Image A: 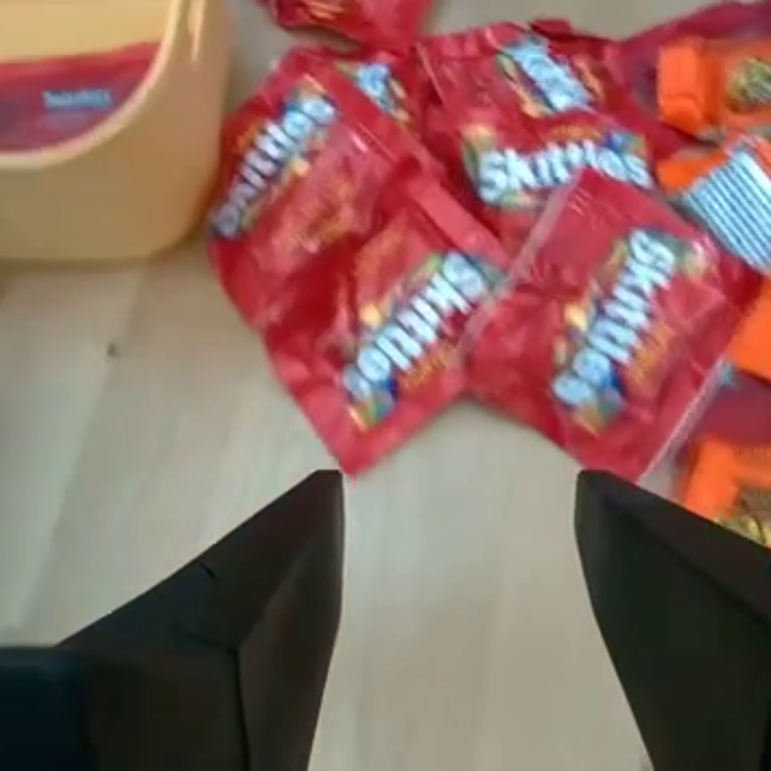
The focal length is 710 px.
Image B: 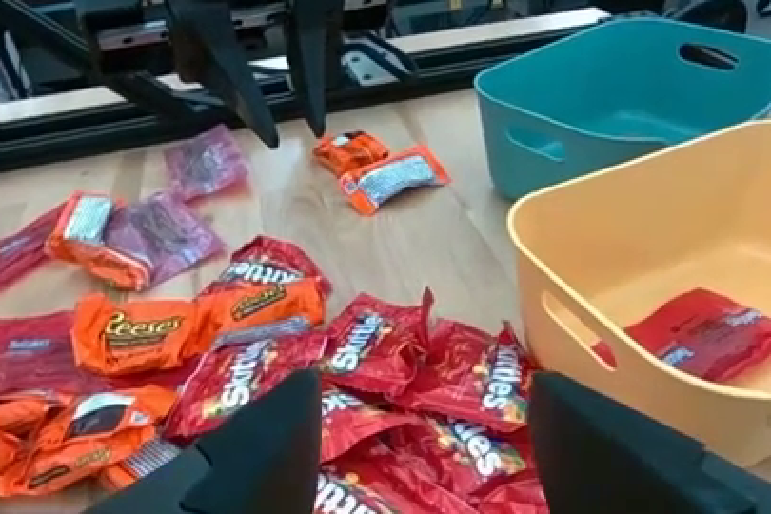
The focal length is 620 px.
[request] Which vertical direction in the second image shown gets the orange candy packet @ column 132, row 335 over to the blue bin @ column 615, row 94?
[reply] up
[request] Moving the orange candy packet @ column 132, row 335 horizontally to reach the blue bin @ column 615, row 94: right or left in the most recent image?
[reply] right
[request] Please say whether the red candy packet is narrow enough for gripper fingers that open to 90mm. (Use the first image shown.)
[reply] yes
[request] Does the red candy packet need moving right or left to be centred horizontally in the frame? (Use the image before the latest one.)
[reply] left
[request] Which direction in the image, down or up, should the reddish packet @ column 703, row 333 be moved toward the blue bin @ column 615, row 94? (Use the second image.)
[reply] up
